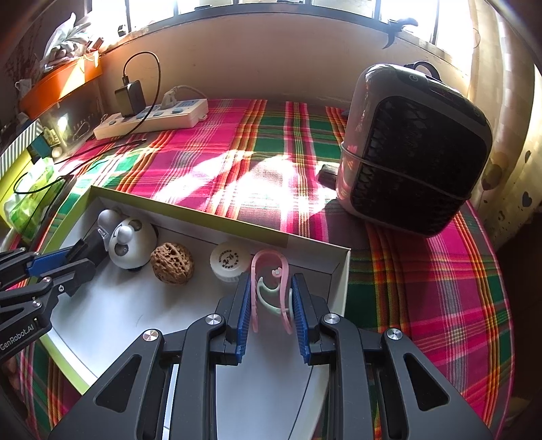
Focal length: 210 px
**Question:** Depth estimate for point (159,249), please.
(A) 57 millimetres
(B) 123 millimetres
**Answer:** B

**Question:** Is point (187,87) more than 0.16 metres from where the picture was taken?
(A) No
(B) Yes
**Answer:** B

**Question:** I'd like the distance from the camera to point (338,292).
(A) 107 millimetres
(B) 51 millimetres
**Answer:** A

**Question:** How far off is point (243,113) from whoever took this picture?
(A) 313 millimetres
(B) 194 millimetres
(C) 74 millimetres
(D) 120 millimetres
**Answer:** A

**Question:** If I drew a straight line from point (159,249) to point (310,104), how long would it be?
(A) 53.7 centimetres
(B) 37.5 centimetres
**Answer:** B

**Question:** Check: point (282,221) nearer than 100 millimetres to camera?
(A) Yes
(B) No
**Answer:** B

